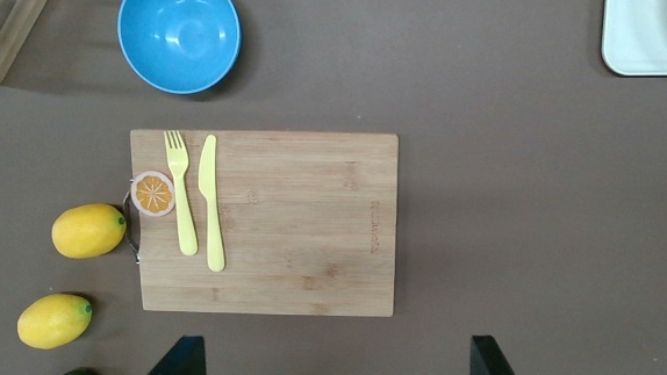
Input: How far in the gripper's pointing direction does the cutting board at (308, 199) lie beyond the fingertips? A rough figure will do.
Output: Roughly 40 centimeters.
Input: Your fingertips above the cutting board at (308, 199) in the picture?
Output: No.
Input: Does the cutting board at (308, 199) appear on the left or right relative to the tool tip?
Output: Easy: left.
